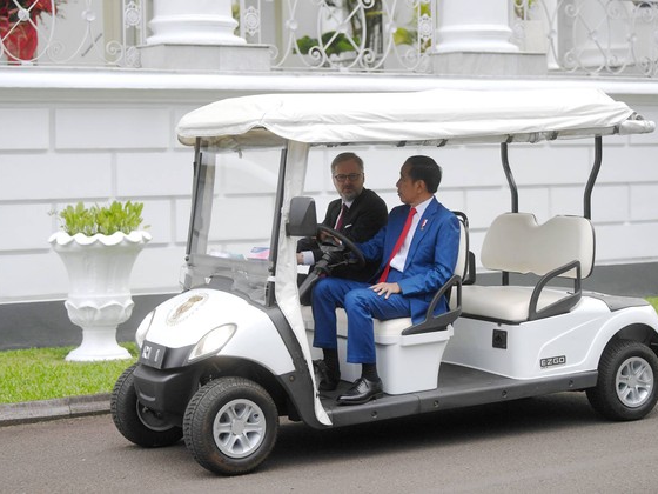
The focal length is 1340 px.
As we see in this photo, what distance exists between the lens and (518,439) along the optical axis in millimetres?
8365

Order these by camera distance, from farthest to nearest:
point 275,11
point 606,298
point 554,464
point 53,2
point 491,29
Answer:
1. point 275,11
2. point 491,29
3. point 53,2
4. point 606,298
5. point 554,464

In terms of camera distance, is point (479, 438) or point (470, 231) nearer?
point (479, 438)

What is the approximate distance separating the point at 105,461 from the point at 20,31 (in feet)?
20.0

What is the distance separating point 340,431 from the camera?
8781 mm

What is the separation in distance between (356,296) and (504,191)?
7.18 metres

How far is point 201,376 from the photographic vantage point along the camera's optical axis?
7712 mm

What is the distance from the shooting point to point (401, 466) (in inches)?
302

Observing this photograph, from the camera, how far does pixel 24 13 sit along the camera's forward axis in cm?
1222

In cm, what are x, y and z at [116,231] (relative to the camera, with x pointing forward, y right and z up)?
(1110, -175, 13)

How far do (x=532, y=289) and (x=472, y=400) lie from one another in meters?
1.10

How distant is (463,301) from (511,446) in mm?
1093

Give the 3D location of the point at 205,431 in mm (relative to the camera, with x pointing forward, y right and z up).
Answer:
(7298, -673, -998)

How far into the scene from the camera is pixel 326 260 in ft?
26.6

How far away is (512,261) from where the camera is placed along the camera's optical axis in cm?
936

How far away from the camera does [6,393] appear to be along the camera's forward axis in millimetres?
9832

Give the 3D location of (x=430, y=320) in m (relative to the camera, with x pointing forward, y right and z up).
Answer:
(8.04, 0.61, -0.44)

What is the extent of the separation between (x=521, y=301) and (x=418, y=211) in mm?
889

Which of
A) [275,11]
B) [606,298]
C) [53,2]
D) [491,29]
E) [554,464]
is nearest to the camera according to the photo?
[554,464]

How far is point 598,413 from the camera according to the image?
890 centimetres

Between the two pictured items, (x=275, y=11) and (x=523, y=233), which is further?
(x=275, y=11)

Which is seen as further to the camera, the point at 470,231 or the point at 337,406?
the point at 470,231

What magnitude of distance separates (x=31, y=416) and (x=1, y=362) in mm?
1970
